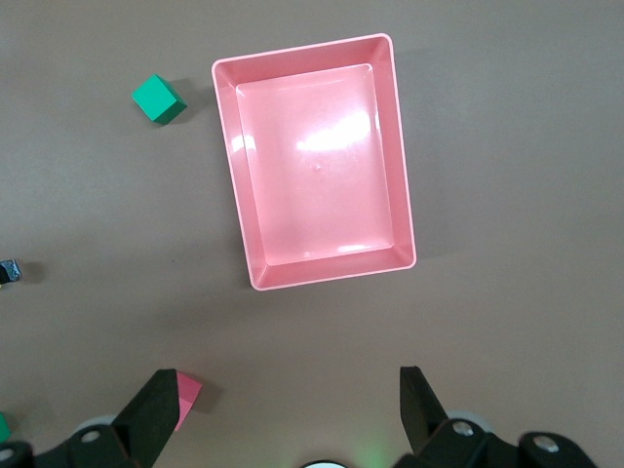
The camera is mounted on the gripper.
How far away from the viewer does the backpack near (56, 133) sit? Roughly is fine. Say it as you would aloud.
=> not visible
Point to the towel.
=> towel not found
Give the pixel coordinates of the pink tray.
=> (406, 229)
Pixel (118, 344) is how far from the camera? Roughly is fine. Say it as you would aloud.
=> sixty-seven centimetres
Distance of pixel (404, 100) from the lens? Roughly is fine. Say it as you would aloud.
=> fifty-nine centimetres
